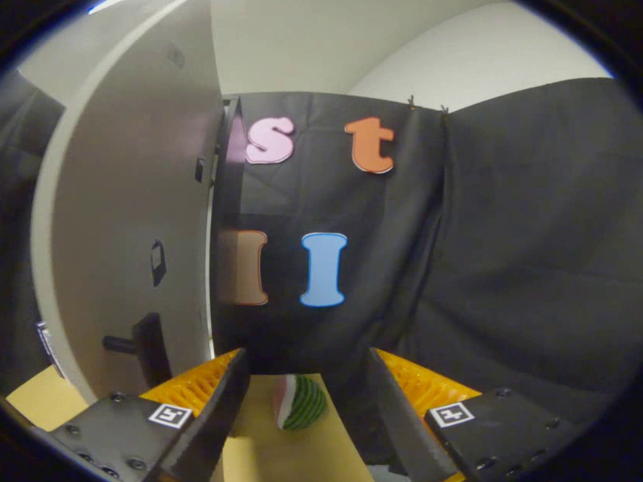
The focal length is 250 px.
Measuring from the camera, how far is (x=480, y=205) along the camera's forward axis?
715 millimetres

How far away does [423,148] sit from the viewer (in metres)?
0.887

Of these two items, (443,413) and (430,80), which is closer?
(443,413)

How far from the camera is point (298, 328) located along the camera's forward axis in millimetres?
939

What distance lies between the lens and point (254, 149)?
2.879 ft

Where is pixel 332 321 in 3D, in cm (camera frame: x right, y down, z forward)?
(4.4, 36.3, 94.8)

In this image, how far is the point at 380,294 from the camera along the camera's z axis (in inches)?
36.66

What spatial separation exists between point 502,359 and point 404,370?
2.339ft

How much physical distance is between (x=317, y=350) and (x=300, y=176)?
31.06 inches

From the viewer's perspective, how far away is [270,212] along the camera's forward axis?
0.888 metres

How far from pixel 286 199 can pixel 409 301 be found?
66.7cm

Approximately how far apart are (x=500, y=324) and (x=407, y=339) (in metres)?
0.471

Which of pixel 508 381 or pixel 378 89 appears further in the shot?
pixel 378 89

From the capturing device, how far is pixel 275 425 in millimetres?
533

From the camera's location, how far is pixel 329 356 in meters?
0.956

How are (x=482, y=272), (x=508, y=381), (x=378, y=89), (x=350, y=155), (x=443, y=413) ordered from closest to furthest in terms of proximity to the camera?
(x=443, y=413) < (x=508, y=381) < (x=482, y=272) < (x=350, y=155) < (x=378, y=89)

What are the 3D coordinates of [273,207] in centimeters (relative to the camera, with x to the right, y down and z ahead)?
(-17.0, -13.9, 88.8)

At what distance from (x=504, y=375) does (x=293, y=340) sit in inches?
31.35

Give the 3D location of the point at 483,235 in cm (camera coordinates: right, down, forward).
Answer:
(52.1, -2.5, 69.6)

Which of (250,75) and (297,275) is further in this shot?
(250,75)

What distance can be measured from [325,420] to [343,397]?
1.687 feet

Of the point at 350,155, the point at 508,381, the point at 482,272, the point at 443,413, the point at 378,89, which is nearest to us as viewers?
the point at 443,413

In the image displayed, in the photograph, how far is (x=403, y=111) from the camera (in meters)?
0.917
